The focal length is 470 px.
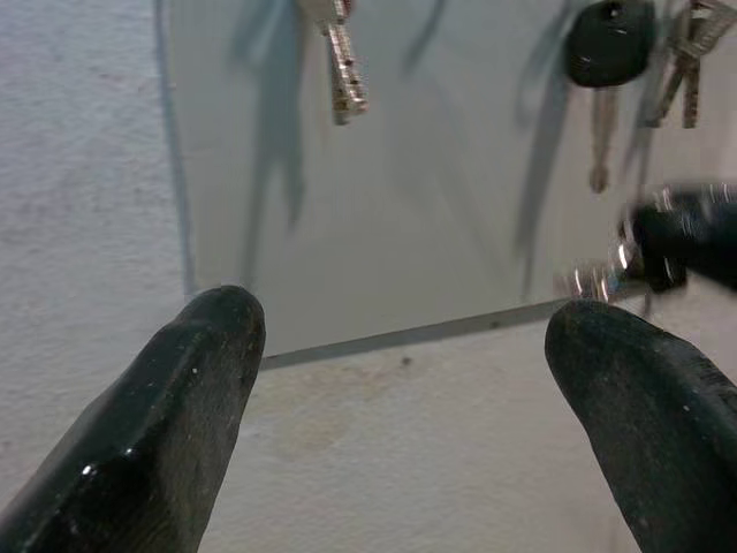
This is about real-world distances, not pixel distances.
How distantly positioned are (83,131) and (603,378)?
16.7cm

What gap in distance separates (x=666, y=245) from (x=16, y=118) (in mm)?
199

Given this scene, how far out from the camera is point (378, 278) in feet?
0.70

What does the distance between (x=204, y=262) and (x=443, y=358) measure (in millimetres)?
130

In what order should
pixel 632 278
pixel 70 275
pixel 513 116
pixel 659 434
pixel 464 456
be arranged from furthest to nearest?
pixel 464 456 → pixel 513 116 → pixel 70 275 → pixel 632 278 → pixel 659 434

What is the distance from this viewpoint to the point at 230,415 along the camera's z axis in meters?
0.09

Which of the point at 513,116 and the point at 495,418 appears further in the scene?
the point at 495,418

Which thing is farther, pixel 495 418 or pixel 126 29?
pixel 495 418

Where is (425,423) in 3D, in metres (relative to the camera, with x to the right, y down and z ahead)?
(0.028, 0.081, 0.253)

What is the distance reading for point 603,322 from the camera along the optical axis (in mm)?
86

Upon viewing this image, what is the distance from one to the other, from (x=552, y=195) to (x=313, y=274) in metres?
0.13

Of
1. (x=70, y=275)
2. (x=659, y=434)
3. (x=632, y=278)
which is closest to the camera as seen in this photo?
(x=659, y=434)

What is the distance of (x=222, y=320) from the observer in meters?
0.08

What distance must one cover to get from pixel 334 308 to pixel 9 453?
0.440ft

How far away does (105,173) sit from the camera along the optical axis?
0.524 feet

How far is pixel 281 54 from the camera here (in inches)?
6.63

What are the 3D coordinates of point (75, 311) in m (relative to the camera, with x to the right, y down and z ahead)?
(-0.108, 0.014, 0.169)

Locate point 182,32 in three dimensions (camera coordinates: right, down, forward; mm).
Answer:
(-64, -80, 155)

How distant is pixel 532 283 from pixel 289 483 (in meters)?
0.16

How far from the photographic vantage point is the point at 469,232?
22.4 centimetres

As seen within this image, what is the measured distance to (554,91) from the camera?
21.8 centimetres

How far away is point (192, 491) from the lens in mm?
69

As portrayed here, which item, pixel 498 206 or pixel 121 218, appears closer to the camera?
pixel 121 218
